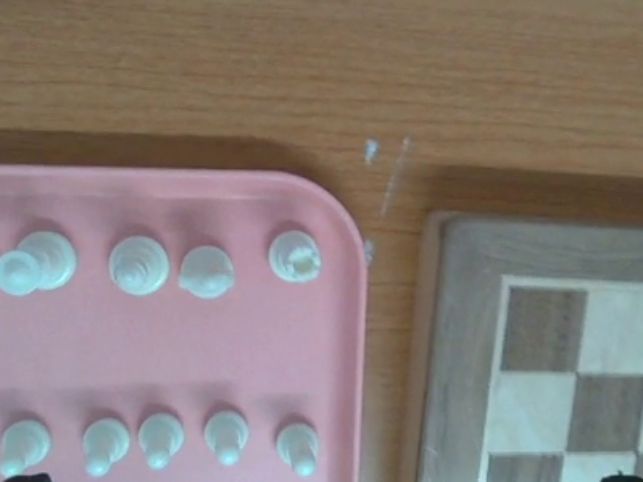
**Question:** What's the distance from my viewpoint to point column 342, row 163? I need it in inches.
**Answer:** Approx. 9.0 in

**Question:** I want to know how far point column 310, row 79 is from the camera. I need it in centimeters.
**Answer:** Approx. 22.4 cm

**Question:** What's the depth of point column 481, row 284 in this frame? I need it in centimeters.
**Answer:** Approx. 21.5 cm

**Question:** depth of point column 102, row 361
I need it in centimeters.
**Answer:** Approx. 21.7 cm

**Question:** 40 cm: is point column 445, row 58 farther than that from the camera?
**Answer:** No

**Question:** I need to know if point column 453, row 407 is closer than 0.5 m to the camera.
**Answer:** Yes

